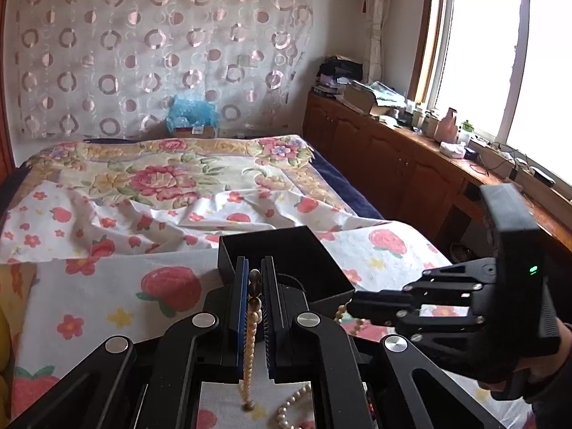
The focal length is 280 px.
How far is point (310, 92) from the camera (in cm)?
226.8
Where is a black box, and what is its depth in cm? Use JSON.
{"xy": [299, 254], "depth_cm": 39.3}
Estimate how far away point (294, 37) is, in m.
1.954
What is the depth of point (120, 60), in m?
1.624
